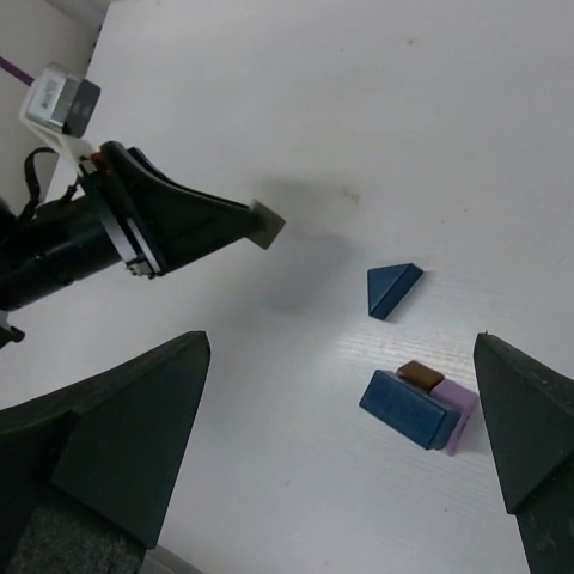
Q: In this wrist-cam shot, is the dark blue block at (427, 421) right of the fingers? Yes or no?
A: yes
Q: State whether the lavender block at (449, 391) appears left or right of the gripper.
A: right
